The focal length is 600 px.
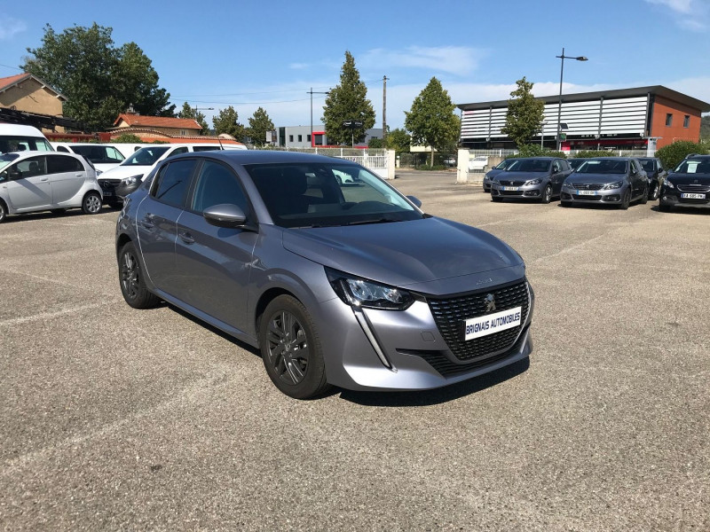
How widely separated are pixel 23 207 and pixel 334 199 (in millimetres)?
11941

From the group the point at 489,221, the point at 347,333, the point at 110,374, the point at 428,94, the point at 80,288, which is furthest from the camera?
the point at 428,94

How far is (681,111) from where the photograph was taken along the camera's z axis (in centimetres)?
6650

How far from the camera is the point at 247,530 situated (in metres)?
2.57

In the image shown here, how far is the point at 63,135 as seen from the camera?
42.2m

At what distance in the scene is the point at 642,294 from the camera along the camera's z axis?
6.87 m

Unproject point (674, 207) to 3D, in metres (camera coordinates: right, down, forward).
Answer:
(9.27, -1.69, 17.38)

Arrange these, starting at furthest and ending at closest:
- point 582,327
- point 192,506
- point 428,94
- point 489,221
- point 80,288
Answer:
point 428,94 > point 489,221 > point 80,288 > point 582,327 > point 192,506

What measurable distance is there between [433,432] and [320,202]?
192 centimetres

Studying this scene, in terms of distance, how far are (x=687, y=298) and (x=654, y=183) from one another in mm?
14965

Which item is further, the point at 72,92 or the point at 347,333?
the point at 72,92

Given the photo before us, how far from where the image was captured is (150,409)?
375 centimetres

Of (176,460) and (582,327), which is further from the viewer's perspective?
(582,327)

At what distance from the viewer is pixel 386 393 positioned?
4.01 metres

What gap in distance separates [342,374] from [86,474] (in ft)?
4.66

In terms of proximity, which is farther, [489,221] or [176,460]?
[489,221]

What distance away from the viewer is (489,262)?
12.7 feet

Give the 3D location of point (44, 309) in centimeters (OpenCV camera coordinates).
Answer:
(-315, 44, 607)

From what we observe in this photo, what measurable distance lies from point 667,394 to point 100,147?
20.8 m

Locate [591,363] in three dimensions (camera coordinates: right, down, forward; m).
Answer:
(1.83, 0.76, 4.62)

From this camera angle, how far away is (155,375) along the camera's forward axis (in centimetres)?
430

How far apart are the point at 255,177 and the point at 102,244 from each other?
7078mm

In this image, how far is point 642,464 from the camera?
3131 millimetres
